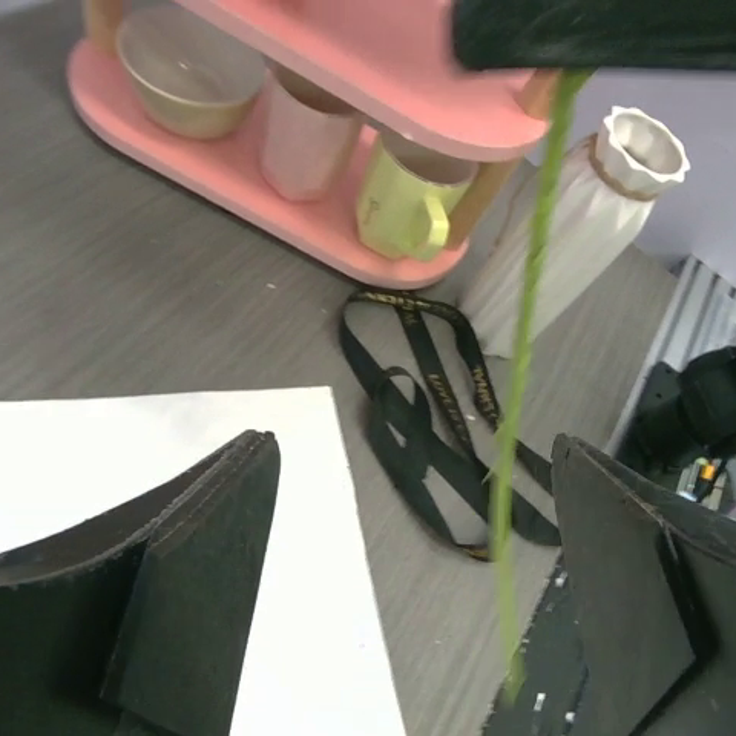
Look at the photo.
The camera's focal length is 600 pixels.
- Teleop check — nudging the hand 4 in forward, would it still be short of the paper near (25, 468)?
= Yes
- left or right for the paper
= left
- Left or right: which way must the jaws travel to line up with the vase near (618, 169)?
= right
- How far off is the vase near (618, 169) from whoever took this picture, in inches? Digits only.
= 15.8
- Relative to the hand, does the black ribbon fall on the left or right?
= left
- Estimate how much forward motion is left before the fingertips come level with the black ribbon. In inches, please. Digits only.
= 7.0
